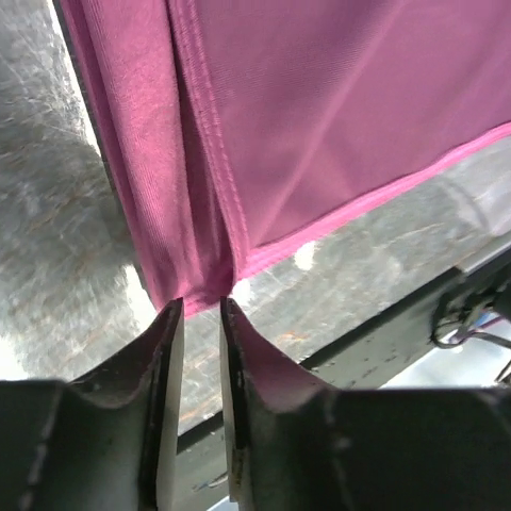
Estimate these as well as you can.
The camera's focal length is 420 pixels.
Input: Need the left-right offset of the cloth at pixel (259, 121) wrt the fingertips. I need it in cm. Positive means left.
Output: -2.0
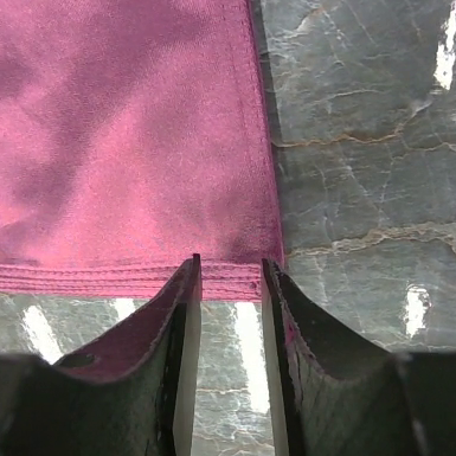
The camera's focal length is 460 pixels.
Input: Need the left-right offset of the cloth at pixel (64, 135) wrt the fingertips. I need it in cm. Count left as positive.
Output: 5.5
